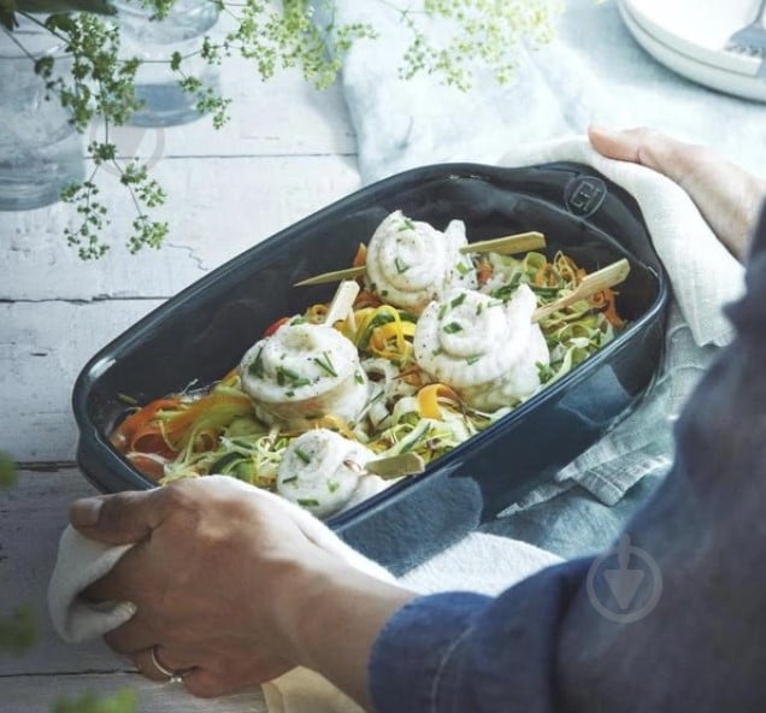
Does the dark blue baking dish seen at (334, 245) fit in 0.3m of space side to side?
Yes

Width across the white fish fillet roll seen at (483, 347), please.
Somewhere near 0.07m.

